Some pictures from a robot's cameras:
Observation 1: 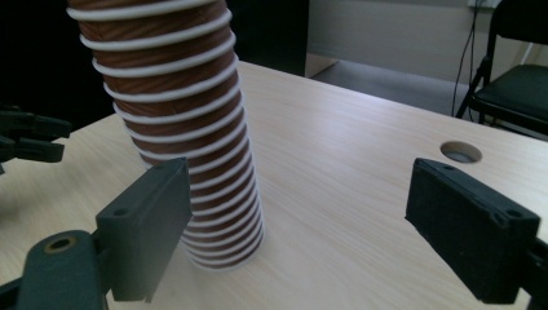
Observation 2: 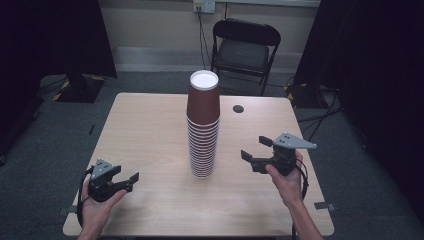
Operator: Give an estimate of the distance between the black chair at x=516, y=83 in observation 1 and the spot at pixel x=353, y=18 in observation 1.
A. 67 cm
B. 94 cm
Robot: B
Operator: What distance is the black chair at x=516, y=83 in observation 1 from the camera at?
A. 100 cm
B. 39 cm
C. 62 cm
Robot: A
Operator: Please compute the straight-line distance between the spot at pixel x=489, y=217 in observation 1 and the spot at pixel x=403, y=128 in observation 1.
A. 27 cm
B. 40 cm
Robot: B
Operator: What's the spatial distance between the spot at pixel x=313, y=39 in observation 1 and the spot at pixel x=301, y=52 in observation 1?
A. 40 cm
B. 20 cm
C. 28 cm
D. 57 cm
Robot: D
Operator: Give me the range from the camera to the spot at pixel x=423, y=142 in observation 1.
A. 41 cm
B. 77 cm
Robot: A
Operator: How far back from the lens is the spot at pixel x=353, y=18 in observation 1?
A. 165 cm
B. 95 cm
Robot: A
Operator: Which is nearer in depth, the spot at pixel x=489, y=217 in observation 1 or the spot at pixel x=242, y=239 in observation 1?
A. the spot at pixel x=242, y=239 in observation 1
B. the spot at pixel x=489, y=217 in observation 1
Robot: B
